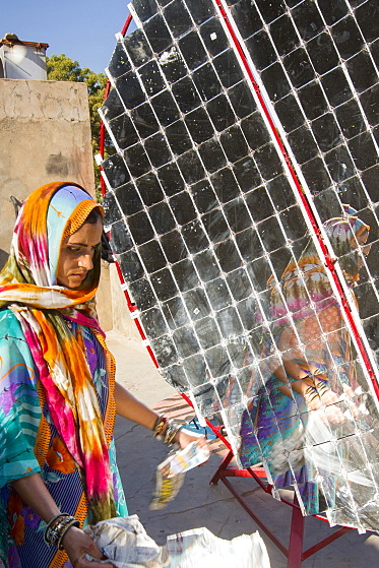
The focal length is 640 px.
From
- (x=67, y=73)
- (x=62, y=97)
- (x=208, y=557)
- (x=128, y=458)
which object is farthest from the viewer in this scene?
(x=67, y=73)

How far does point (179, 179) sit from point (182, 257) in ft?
1.12

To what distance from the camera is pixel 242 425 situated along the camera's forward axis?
2796 mm

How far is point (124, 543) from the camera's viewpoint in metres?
1.57

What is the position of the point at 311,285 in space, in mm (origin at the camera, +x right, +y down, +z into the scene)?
(514, 7, 2701)

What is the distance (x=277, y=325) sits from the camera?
9.01 ft

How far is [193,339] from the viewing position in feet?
9.57

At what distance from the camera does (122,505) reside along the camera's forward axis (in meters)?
2.10

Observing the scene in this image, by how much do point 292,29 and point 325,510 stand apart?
196 cm

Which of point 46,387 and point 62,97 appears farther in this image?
point 62,97

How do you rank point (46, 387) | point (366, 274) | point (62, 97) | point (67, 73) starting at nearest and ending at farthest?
point (46, 387)
point (366, 274)
point (62, 97)
point (67, 73)

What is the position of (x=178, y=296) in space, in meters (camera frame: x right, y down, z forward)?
(-0.05, 0.06, 2.94)

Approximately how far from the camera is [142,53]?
295cm

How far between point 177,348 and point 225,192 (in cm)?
73

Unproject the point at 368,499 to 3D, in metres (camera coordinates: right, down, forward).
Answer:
(0.74, 0.89, 2.55)

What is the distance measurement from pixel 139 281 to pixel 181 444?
948mm

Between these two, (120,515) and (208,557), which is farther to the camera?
(120,515)

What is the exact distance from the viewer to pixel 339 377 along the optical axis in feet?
8.68

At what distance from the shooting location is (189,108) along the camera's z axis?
2.89 metres

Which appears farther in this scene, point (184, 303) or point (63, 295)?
point (184, 303)

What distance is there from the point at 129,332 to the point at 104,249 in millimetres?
6709

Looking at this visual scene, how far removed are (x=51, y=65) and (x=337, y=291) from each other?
944 inches

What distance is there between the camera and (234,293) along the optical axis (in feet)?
9.28
